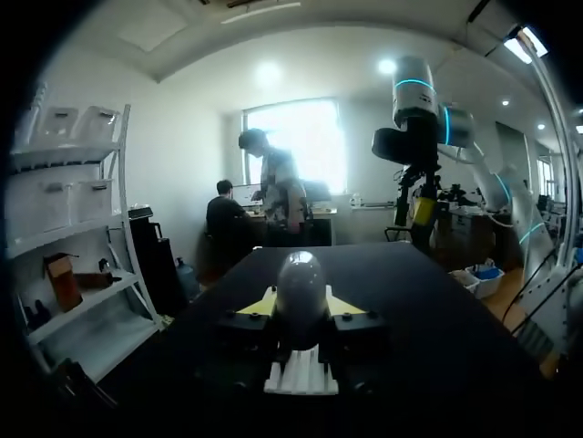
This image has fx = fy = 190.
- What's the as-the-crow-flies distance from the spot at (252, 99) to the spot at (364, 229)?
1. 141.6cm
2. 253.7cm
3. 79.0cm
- 2
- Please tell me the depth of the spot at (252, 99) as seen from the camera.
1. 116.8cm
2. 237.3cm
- 2
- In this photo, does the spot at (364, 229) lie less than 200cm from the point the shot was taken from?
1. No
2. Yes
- 1
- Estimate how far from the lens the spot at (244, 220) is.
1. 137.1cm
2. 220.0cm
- 2
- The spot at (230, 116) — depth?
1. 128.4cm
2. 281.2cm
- 2
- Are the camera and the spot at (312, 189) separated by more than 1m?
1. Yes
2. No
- 1
